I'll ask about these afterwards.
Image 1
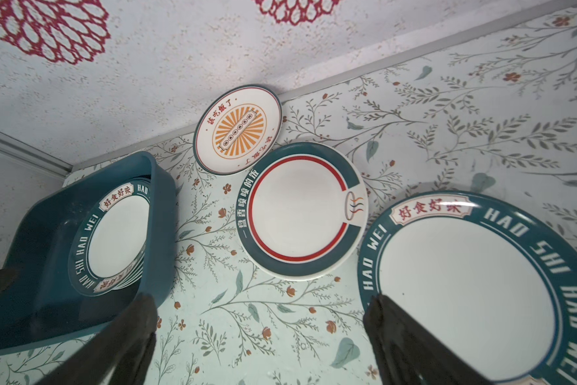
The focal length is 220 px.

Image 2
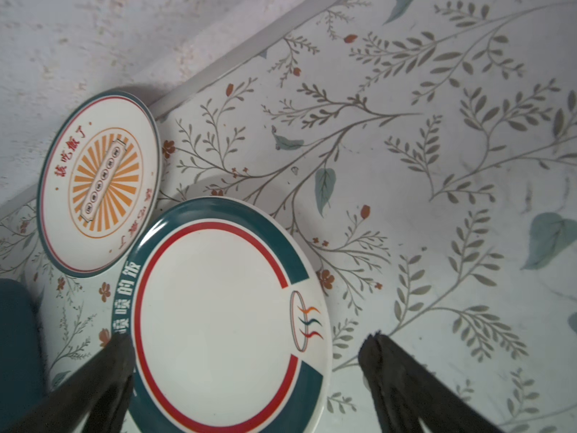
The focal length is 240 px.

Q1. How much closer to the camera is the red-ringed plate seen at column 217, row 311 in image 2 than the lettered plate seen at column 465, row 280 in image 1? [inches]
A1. 1.1 in.

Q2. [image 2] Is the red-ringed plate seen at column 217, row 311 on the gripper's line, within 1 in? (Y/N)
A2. N.

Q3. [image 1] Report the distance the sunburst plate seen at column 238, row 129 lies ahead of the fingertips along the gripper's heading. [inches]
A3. 13.6 in.

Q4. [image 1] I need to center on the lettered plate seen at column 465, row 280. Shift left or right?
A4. Right.

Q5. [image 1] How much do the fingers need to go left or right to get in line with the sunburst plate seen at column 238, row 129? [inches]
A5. Left 1.8 in.

